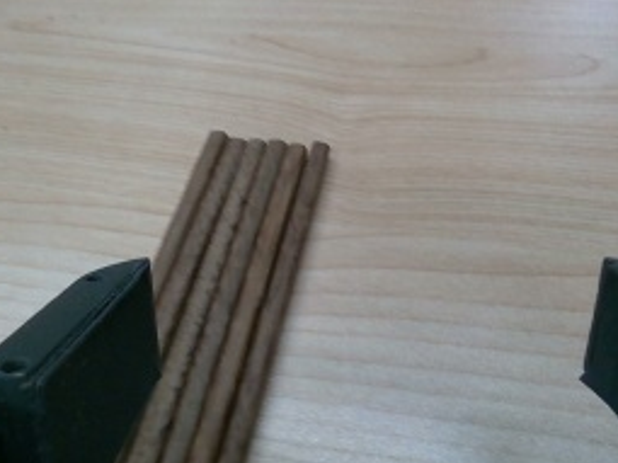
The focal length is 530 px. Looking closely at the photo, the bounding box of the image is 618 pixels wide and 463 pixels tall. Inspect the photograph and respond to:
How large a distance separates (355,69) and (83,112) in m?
0.108

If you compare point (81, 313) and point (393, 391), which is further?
point (393, 391)

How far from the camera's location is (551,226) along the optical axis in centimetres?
16.0

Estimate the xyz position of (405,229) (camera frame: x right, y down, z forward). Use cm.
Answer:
(3.0, -0.1, 16.3)

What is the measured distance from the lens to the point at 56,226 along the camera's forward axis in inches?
6.95

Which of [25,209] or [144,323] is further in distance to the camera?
[25,209]

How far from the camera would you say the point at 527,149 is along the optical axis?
179mm

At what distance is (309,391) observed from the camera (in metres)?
0.136

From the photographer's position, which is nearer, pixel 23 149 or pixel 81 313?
pixel 81 313

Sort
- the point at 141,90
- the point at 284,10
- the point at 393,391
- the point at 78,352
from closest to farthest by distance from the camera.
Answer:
the point at 78,352 → the point at 393,391 → the point at 141,90 → the point at 284,10

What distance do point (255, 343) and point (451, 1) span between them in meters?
0.180

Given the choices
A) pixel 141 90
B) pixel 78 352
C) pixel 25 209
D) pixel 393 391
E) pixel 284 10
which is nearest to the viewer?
pixel 78 352

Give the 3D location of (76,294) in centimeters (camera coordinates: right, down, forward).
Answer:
(-3.6, 1.0, 8.1)

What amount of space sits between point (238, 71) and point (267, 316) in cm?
11.5

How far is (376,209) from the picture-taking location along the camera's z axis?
0.169 meters

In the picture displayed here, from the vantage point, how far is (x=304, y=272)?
0.157 metres

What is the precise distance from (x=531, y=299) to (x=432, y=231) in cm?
3.5

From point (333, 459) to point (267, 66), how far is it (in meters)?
0.154

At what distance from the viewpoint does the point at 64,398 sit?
6.6cm

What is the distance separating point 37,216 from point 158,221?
1.68 inches

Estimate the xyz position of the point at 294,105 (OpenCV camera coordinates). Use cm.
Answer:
(-0.5, -4.8, 20.2)

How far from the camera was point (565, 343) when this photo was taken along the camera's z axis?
0.451 feet

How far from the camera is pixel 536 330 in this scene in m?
0.140
